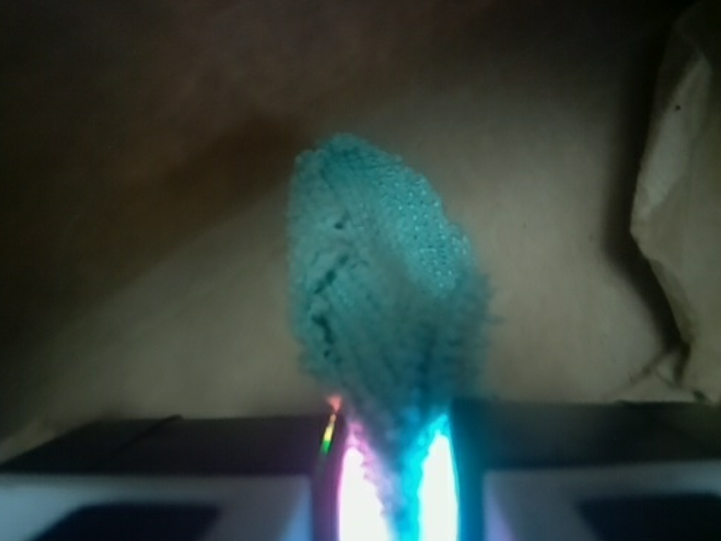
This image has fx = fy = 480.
Which of the point at [8, 138] and the point at [509, 66] is at the greater distance from the camera?
That would be the point at [509, 66].
is the point at [122, 89] closer than 4 centimeters to the camera
no
Estimate how far from the lens the point at [73, 301] is. [centimetres]
9.3 centimeters, roughly.
Which sits further from the lens, the point at [57, 120] or the point at [578, 389]?
It would be the point at [578, 389].
Checking: how far is the point at [177, 331] from my camera right now? [centimetres]
Its depth is about 9.8 centimeters.
Give an estimate of the distance between the point at [177, 331] and the point at [509, 66]. [centimetres]
Straight line: 8.7 centimeters.
Estimate how far the point at [8, 138] lies from the point at [578, 389] in the physical scene. [centimetres]
I'd say 11.0 centimeters.
